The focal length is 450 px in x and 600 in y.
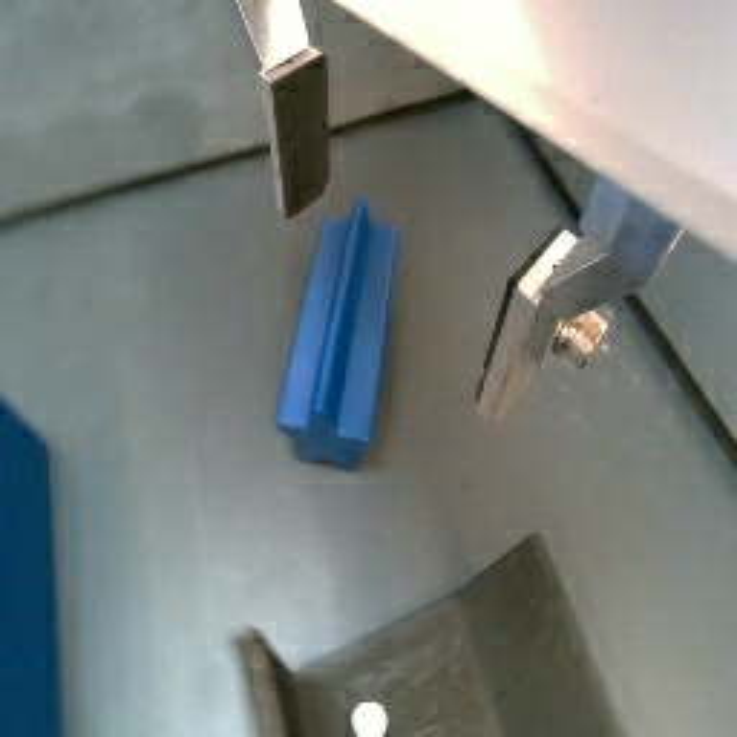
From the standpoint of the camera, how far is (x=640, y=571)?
7.71 inches

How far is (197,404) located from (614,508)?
0.21 meters

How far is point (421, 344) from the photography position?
24.9cm

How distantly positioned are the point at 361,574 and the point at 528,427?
100mm

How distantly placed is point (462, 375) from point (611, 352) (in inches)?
3.32

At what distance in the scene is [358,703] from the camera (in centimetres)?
17.0

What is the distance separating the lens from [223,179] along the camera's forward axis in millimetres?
308

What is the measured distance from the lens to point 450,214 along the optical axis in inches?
11.51

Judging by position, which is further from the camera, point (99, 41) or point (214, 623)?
point (99, 41)

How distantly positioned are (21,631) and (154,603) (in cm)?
4.6

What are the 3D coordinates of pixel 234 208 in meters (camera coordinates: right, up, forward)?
(-0.082, 0.081, 0.296)

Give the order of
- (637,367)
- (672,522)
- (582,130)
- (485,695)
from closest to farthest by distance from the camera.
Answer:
(582,130), (485,695), (672,522), (637,367)

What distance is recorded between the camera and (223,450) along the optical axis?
0.22 metres

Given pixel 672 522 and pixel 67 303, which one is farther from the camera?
pixel 67 303

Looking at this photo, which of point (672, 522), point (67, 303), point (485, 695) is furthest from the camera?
point (67, 303)

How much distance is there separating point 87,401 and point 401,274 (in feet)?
0.59

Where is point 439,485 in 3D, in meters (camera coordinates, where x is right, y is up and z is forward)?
(0.038, -0.040, 0.214)

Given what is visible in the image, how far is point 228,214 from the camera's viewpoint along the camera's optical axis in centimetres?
29.4

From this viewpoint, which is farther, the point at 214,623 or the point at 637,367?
the point at 637,367

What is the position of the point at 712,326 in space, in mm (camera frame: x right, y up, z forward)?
(177, 17, 223)

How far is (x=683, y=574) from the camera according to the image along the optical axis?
19.5 centimetres

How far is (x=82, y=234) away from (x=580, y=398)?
30.8 cm

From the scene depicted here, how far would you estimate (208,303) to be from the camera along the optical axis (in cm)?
26.2
